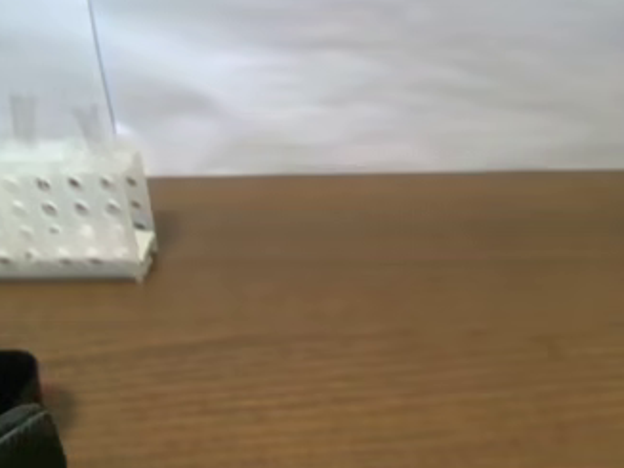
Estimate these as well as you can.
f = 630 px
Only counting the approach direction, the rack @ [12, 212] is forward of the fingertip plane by 0.295 m.
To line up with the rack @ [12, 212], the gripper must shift left.
